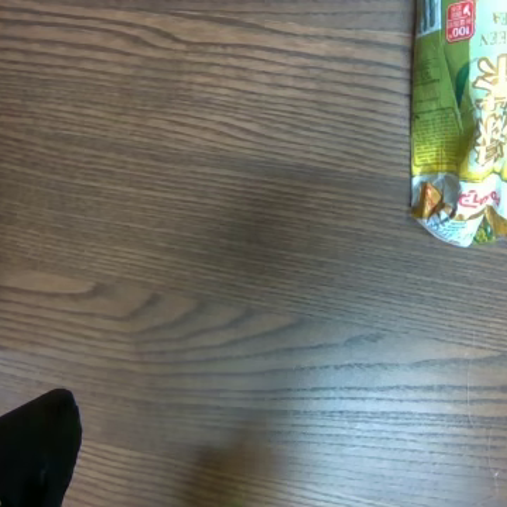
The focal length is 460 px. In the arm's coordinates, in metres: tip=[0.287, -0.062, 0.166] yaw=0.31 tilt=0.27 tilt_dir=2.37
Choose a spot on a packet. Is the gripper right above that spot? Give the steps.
Packet: pixel (483, 119)
Going straight down, the gripper lands at: (350, 248)
Error right in the picture ≈ 0.058 m
Error up in the picture ≈ 0.069 m
Picture right, in the arm's axes = (cos(yaw), sin(yaw)) = (cos(0.31), sin(0.31)) = (0.952, 0.305)
Picture up, in the arm's axes = (-sin(yaw), cos(yaw)) = (-0.305, 0.952)
Move = error right * picture right + error up * picture up = 0.058 * (0.952, 0.305) + 0.069 * (-0.305, 0.952) = (0.034, 0.083) m
Target = tip + move = (0.287, -0.062) + (0.034, 0.083) = (0.321, 0.021) m
Distance to move = sqrt(0.034^2 + 0.083^2) = 0.090 m
Lined up (within 0.02 m)? 0.090 >= 0.02, so no
